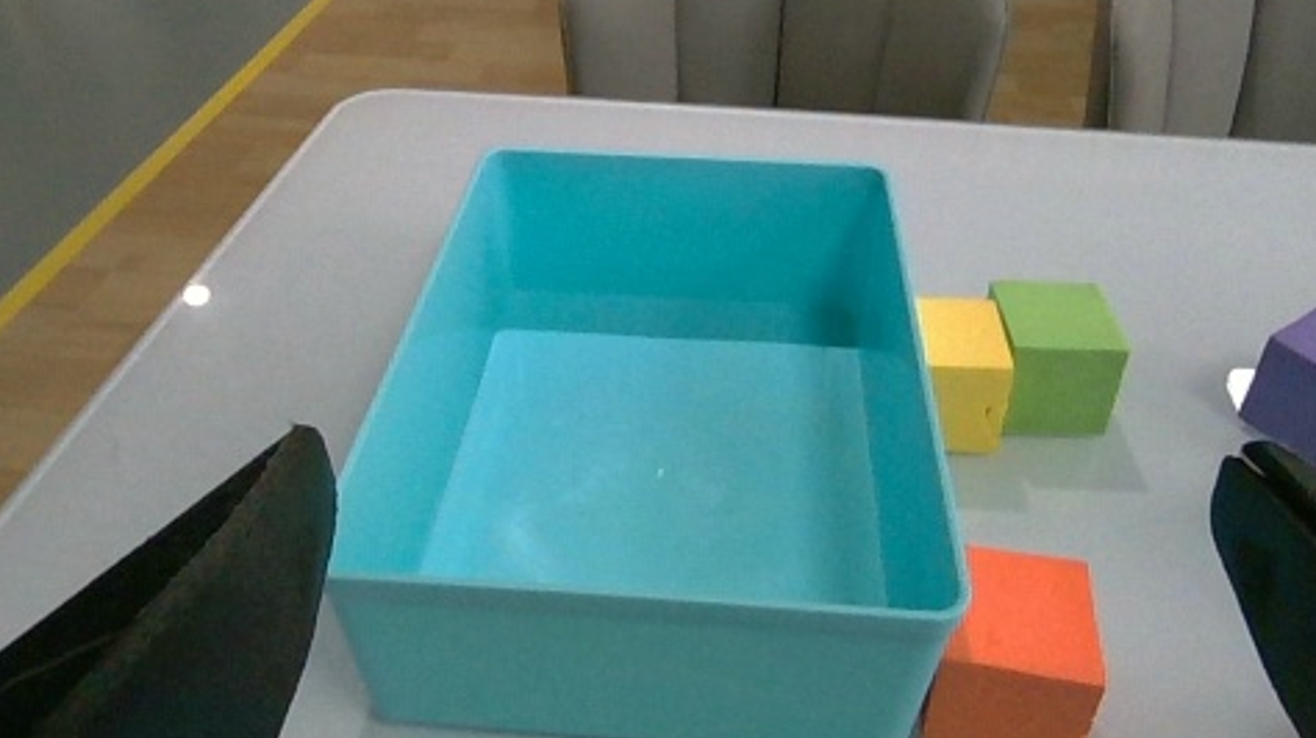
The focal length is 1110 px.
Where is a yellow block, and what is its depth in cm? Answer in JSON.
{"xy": [959, 328], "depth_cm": 58.2}
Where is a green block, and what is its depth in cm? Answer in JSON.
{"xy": [1070, 350], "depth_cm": 56.7}
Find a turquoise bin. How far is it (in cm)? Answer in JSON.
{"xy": [645, 486], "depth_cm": 56.9}
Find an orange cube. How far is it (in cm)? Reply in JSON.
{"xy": [1014, 697], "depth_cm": 41.7}
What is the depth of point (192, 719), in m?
0.08
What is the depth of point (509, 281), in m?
0.69
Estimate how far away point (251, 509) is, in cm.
8.6
